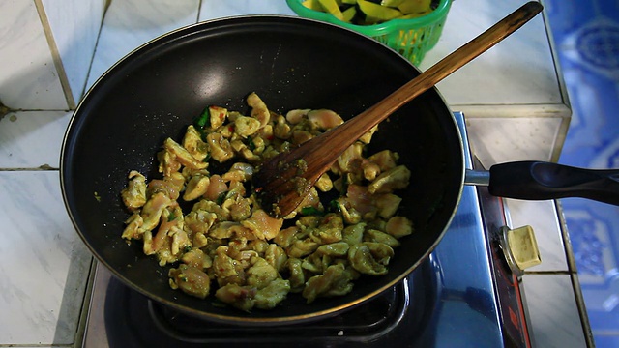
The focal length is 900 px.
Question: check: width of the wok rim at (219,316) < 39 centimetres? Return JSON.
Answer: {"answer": true}

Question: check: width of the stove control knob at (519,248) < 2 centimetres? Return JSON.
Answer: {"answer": false}

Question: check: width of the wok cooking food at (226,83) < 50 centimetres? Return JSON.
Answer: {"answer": true}

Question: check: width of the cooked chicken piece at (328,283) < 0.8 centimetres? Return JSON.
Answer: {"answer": false}

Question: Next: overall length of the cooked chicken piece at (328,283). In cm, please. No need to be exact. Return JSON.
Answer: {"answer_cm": 4}

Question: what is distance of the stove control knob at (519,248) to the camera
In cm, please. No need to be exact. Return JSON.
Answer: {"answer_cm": 75}

